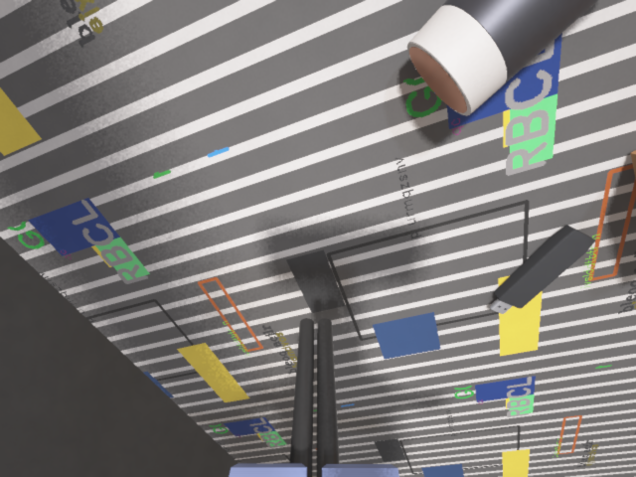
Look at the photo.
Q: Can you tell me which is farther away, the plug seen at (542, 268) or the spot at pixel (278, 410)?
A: the spot at pixel (278, 410)
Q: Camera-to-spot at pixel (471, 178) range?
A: 104 mm
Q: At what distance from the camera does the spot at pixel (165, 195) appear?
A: 112 mm
